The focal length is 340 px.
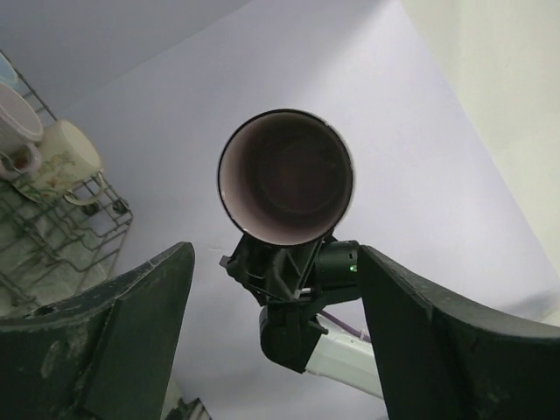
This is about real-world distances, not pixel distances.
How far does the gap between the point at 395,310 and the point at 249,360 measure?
68.6 centimetres

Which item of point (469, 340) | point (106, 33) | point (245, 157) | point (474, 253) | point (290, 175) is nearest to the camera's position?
point (469, 340)

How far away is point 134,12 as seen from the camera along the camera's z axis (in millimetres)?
666

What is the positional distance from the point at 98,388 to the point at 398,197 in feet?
2.538

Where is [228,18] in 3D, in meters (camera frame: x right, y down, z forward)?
(-0.119, -0.456, 0.802)

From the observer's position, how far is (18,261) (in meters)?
0.462

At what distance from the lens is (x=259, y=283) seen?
298mm

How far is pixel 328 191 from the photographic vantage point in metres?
0.273

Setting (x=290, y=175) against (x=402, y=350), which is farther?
(x=290, y=175)

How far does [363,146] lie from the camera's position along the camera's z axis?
2.575 feet

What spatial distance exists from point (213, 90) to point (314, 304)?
1.936 feet

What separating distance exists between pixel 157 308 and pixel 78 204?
64.6 cm

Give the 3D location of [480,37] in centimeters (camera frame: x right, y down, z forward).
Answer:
(49.5, -43.0, 83.2)

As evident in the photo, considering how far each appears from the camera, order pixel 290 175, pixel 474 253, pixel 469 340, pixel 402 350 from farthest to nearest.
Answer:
pixel 474 253 > pixel 290 175 > pixel 402 350 > pixel 469 340

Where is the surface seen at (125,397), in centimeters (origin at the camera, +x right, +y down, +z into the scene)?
(-4.2, 5.1, 9.3)

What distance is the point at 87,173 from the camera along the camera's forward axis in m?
0.584

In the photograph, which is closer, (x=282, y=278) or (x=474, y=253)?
(x=282, y=278)

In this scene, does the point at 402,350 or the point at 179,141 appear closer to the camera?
the point at 402,350

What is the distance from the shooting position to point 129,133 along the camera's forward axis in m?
0.779

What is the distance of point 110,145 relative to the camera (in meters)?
0.777

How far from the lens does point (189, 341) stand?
72.9 centimetres

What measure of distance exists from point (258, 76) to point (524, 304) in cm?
81.1

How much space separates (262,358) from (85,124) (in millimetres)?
661
